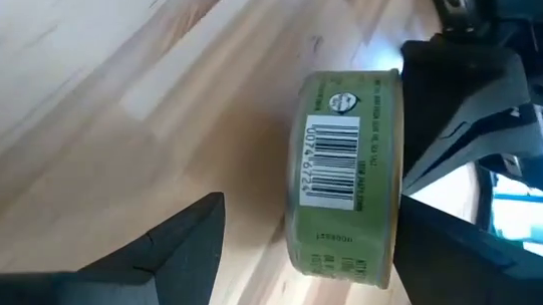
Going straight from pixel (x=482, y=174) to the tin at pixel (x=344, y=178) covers 560 millimetres.
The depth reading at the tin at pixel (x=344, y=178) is 90 millimetres.
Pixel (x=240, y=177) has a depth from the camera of 130 millimetres.
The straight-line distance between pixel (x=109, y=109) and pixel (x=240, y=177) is 55 millimetres.
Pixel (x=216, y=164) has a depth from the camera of 121 millimetres.
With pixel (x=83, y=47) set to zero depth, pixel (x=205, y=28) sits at 30 millimetres.
